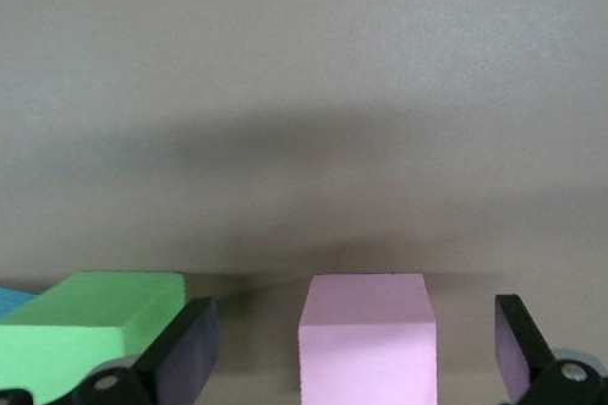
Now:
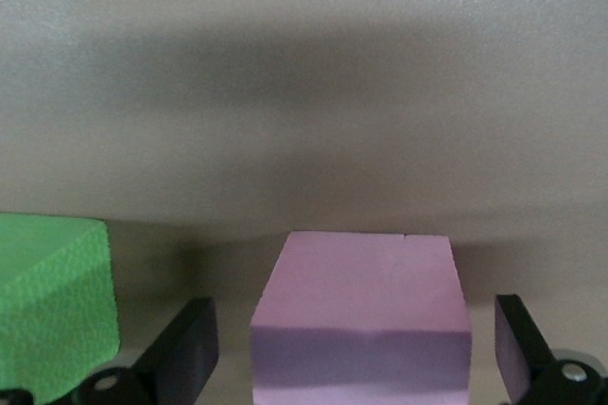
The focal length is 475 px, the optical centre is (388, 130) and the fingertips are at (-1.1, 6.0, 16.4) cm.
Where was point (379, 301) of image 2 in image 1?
[380, 313]
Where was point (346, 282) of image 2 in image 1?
[357, 303]
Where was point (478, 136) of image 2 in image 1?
[449, 194]
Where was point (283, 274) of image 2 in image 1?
[312, 301]
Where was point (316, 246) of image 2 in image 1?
[332, 283]
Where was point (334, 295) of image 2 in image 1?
[351, 310]
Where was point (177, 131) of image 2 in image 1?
[219, 198]
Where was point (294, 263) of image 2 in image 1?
[318, 294]
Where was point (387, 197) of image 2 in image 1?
[379, 248]
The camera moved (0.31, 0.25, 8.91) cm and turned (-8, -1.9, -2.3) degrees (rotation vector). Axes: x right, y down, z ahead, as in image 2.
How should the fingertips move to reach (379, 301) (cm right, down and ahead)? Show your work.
Same point in image 1: (380, 313)
Lens distortion: small
Without the rotation = (380, 313) rotated by (8, 1.9, 2.3) degrees = (390, 240)
Parallax in y = 240 - 301 = -61 px
Pixels from centre = 240 - 130 = 110 px
Depth = (focal length · move down - pixels from centre · move ahead) / parallax = (475 · 0.25 - 110 · 8.91) / (-61) = (118.75 - 980.1) / (-61) = -861.35 / (-61) = 14.1 cm
Right of the camera = (x - centre x) · depth / focal length = (379 - 388) · 14.1 / 475 = -0.3 cm
Down from the camera = (y - centre y) · depth / focal length = (301 - 130) · 14.1 / 475 = 5.1 cm
Offset = (right, down, depth) - fingertips = (-0.3, 5.1, 14.1) - (-1.1, 6.0, 16.4) = (0.8, -0.9, -2.3) cm
Between the fingers? maybe
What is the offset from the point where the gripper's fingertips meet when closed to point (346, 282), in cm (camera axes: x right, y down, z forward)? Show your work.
Same point in image 1: (357, 303)
Lens distortion: small
Without the rotation = (357, 303) rotated by (8, 1.9, 2.3) degrees = (368, 230)
Parallax in y = 230 - 282 = -52 px
Pixels from centre = 230 - 130 = 100 px
Depth = (focal length · move down - pixels from centre · move ahead) / parallax = (475 · 0.25 - 100 · 8.91) / (-52) = (118.75 - 891) / (-52) = -772.25 / (-52) = 14.9 cm
Right of the camera = (x - centre x) · depth / focal length = (346 - 388) · 14.9 / 475 = -1.3 cm
Down from the camera = (y - centre y) · depth / focal length = (282 - 130) · 14.9 / 475 = 4.8 cm
Offset = (right, down, depth) - fingertips = (-1.3, 4.8, 14.9) - (-1.1, 6.0, 16.4) = (-0.2, -1.2, -1.5) cm
Between the fingers? maybe
